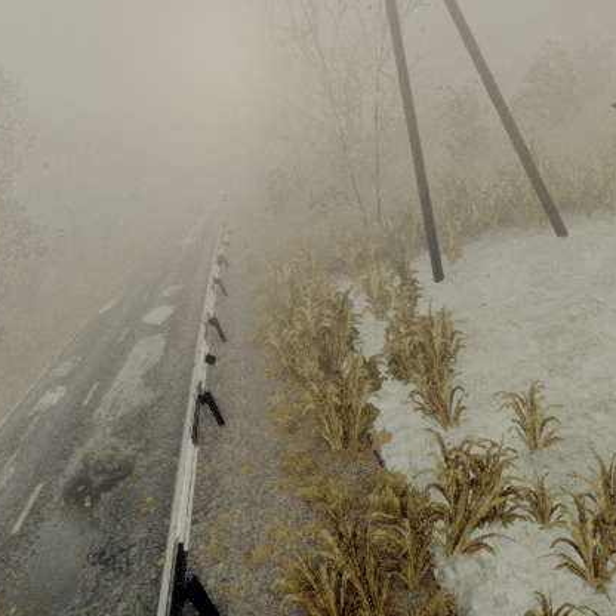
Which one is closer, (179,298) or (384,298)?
(384,298)

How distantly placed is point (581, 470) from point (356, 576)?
4356mm

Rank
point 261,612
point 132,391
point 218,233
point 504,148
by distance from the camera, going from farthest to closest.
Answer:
point 218,233 > point 504,148 > point 132,391 > point 261,612

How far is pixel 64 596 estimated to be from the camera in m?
7.05

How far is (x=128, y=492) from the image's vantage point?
29.9ft

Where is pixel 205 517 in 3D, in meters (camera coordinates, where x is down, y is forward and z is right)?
(3.72, 8.08, -1.84)

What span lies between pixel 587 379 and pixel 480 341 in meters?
2.57

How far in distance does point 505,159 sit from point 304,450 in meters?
21.1

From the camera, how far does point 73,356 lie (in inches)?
747

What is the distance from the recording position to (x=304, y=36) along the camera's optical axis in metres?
18.3

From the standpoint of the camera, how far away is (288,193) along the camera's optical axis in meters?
33.5

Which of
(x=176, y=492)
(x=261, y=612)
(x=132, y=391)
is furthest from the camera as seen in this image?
(x=132, y=391)

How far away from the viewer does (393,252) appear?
17319 mm

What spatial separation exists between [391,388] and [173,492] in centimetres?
521

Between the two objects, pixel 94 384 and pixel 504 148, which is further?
pixel 504 148

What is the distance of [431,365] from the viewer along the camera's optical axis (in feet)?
32.8

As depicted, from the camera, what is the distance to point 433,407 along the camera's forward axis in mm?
8671

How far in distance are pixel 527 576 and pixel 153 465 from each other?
709cm

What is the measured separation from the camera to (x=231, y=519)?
25.7 ft

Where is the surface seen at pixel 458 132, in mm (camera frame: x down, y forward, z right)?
(-9147, 26273, 7759)

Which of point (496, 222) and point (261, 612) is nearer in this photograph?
point (261, 612)
